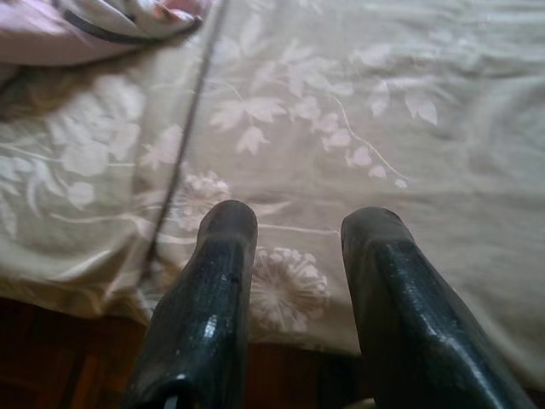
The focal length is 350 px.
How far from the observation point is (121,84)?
38.0cm

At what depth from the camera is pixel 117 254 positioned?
32.2cm

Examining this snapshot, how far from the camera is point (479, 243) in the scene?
30.3 centimetres

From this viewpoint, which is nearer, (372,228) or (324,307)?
(372,228)

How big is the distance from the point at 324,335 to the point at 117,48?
0.371 meters

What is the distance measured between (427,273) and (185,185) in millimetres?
300

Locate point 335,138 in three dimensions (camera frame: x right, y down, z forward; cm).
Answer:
(6.4, -6.6, 34.7)

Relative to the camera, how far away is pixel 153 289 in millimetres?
327

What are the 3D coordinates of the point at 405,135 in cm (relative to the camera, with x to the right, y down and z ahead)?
(13.3, -6.8, 34.2)

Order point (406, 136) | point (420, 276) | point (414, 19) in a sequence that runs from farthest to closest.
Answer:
point (414, 19) → point (406, 136) → point (420, 276)

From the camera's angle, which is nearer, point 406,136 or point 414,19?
point 406,136

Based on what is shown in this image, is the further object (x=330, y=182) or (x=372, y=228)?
(x=330, y=182)

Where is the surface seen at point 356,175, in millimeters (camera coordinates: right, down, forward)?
(81, -27, 333)

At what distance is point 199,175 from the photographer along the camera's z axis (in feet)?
1.122

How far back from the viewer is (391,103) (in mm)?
354

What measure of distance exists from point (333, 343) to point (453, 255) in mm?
136

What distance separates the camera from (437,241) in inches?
12.07

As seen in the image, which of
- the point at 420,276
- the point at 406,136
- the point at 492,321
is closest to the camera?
the point at 420,276

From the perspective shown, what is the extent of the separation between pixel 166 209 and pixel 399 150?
0.235m

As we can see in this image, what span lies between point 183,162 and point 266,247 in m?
0.122

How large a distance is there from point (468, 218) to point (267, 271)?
0.622 feet

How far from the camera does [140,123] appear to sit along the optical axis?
362mm

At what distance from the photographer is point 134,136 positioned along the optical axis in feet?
1.176
